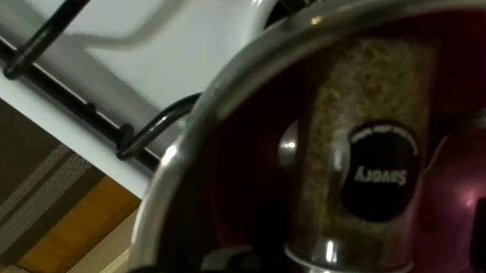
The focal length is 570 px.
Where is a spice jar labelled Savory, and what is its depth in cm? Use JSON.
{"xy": [364, 114], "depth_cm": 17.2}
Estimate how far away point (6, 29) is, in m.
0.26
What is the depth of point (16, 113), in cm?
129.0
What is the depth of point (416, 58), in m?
0.17
